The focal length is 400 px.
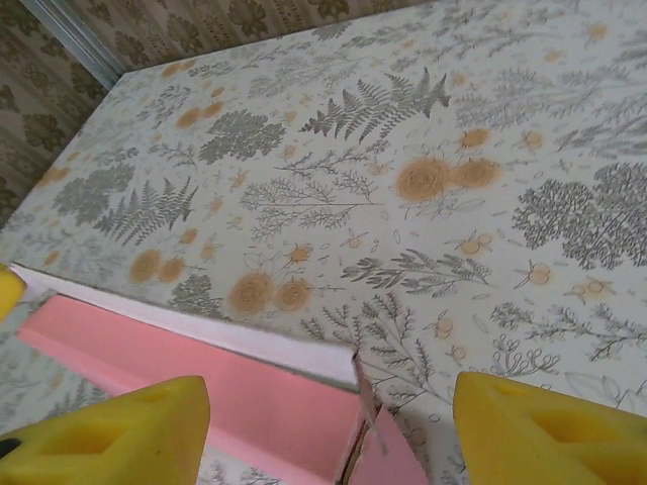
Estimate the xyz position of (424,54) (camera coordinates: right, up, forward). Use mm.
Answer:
(104, 200, 417)

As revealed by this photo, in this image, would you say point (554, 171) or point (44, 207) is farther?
point (44, 207)

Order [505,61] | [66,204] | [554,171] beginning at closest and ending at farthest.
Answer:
[554,171]
[505,61]
[66,204]

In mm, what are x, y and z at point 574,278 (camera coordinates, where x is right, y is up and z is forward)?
(153, -22, 241)

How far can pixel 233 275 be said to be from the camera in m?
0.35

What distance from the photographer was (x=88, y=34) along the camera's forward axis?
28.55 inches

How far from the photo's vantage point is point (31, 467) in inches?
2.27

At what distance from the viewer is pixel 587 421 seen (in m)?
0.07

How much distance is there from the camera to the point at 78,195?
0.55m

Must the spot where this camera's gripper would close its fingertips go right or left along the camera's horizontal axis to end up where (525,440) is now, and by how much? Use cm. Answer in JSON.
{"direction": "right", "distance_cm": 3.1}

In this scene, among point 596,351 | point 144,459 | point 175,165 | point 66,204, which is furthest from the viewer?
point 66,204

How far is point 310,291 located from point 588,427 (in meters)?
0.25

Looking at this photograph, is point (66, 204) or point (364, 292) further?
point (66, 204)

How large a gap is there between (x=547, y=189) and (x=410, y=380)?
0.544 ft

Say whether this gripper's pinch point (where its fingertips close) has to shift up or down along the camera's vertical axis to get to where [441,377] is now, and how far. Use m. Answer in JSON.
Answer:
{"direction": "down", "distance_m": 0.047}

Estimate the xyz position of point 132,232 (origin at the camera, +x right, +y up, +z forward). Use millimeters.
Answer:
(-222, 11, 450)

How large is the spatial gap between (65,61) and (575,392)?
907 mm

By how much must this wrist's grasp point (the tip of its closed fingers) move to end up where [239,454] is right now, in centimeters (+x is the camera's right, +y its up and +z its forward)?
(-3.0, -3.4, 3.6)

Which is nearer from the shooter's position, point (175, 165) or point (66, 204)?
point (175, 165)

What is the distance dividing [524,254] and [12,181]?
787 mm

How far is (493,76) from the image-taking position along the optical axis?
359 millimetres

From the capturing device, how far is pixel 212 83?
0.57m

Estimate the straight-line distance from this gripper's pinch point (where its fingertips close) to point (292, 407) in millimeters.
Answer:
41

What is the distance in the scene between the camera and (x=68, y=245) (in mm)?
493

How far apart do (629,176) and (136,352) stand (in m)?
0.31

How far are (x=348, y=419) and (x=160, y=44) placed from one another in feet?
2.56

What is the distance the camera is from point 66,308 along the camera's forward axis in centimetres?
20.1
